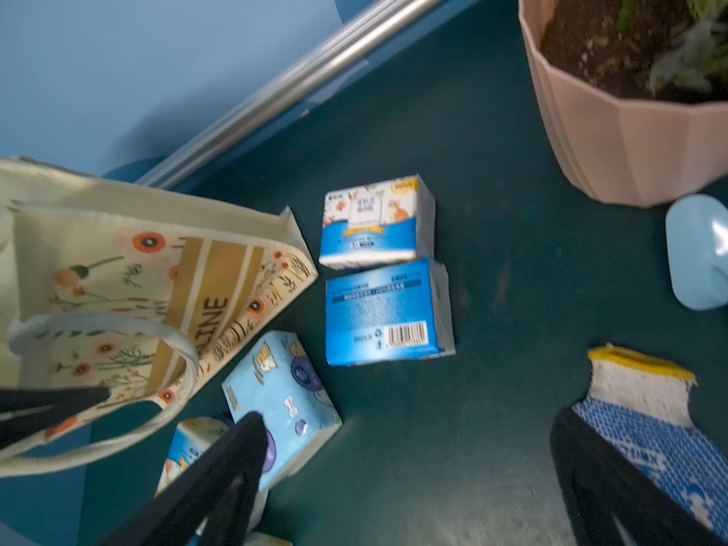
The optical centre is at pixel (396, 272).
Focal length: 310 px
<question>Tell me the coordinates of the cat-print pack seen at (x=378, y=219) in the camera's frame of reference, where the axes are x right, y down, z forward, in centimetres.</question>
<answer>(-2.6, -4.5, 36.1)</answer>
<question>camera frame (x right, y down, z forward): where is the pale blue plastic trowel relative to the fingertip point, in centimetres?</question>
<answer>(28.0, -4.4, 17.0)</answer>
